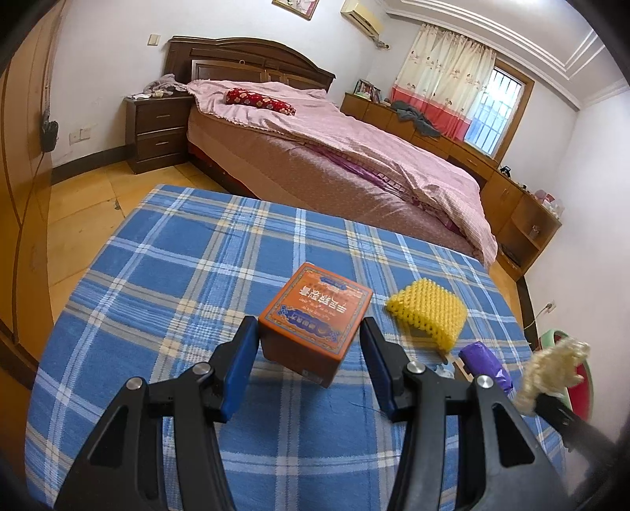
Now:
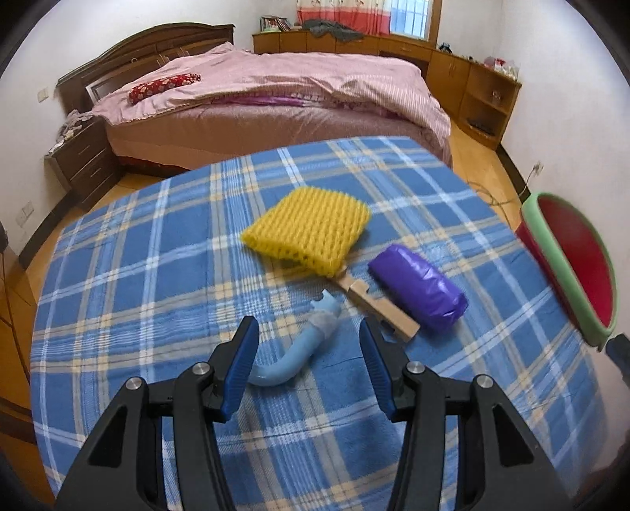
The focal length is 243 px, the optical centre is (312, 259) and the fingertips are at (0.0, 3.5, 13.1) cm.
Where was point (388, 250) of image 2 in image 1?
[474, 344]
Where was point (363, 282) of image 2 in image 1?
[462, 361]
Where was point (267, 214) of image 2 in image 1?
[410, 292]
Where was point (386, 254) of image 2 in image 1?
[474, 347]
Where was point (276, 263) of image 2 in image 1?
[407, 330]
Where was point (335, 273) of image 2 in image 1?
[447, 350]
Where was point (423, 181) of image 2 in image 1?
[487, 301]
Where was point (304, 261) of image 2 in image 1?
[435, 336]
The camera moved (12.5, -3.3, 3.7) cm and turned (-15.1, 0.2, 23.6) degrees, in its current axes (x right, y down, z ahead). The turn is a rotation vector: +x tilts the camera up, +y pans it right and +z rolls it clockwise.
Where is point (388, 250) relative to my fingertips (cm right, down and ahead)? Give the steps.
In image 1: (474, 344)
Lens distortion: too large to triangulate
Depth by eye ~ 16.6 cm
Right of the camera ~ 5.4 cm
Down from the camera ~ -0.7 cm
From the fingertips = (right, down, depth) - fingertips = (5.4, -0.7, 16.6) - (0.0, 3.5, 13.1) = (5.4, -4.2, 3.5) cm
Would the fingertips close on that exact spot? no
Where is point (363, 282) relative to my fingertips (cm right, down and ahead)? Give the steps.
In image 1: (462, 361)
Lens distortion: too large to triangulate
Depth by eye ~ 15.8 cm
Right of the camera = (x - centre x) * depth / focal length = (363 - 312) * 15.8 / 243 = 3.3 cm
Down from the camera = (y - centre y) * depth / focal length = (282 - 259) * 15.8 / 243 = 1.5 cm
From the fingertips = (right, down, depth) - fingertips = (3.3, 1.5, 15.8) - (0.0, 3.5, 13.1) = (3.3, -2.0, 2.7) cm
Would the fingertips close on that exact spot? no
